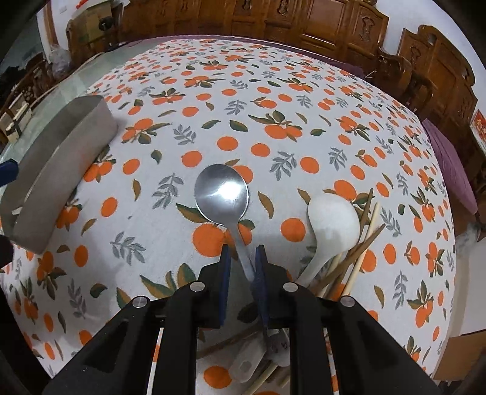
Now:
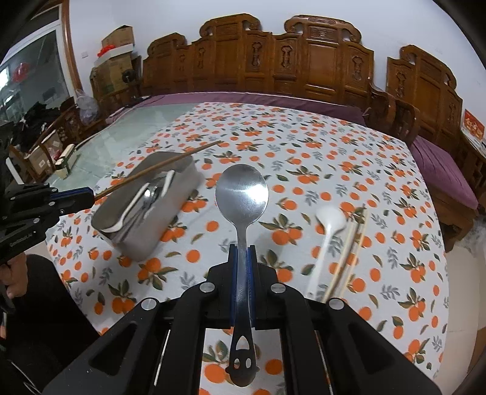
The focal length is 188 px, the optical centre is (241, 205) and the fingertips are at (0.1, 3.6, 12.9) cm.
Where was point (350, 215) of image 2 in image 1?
[349, 206]
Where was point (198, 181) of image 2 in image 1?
[115, 132]
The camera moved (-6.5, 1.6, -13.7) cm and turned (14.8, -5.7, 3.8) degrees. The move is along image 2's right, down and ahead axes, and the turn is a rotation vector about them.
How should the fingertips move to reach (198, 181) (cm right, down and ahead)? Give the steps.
Same point in image 1: (115, 132)
Lens distortion: too large to triangulate
Depth ≈ 35.5 cm
Right of the camera ≈ -8.3 cm
Down from the camera ≈ -4.6 cm
From the fingertips = (right, down, depth) − fingertips = (-8.3, -4.6, 35.5) − (0.1, 3.6, 12.9) = (-8.4, -8.2, 22.6) cm
Between the fingers? no
